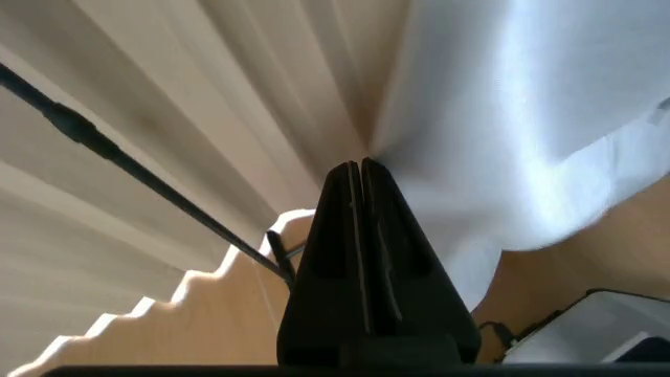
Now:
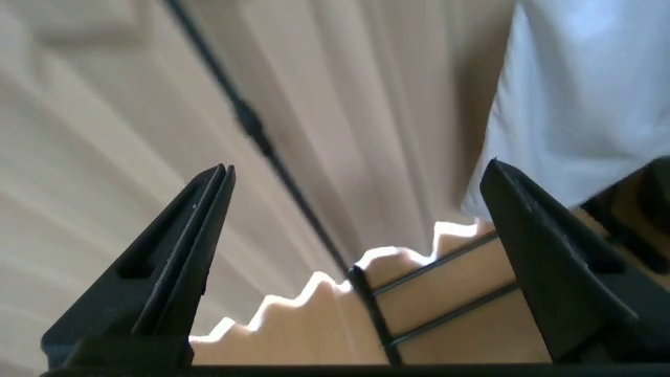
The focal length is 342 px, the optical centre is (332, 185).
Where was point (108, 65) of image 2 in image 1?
out of view
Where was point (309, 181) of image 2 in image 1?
[193, 164]
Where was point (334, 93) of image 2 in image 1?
[190, 77]
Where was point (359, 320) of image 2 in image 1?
[277, 283]
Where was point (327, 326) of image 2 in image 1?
[246, 292]
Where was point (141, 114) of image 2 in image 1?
out of view
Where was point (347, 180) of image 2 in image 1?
[234, 158]
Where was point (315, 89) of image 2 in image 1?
[168, 74]
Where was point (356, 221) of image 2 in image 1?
[257, 194]
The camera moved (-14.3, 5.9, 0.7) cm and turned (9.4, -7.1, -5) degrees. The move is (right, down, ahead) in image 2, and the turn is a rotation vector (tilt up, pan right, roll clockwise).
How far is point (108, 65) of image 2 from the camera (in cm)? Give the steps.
In image 1: out of view, so can't triangulate
Estimated depth ≈ 42.4 cm
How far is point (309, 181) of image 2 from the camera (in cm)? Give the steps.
In image 1: (193, 164)
Lens distortion: small
With the camera's turn undone = (193, 164) rotated by (-9.4, 7.1, 5) degrees = (240, 210)
Parallax in x = 240 - 309 = -69 px
Pixels from centre = 240 - 332 = -92 px
Depth = (focal length · move right - pixels from centre · move ahead) / parallax = (342 · (-14.3) - (-92) · 0.7) / (-69) = (-4890.6 - (-64.4)) / (-69) = -4826.2 / (-69) = 69.9 cm
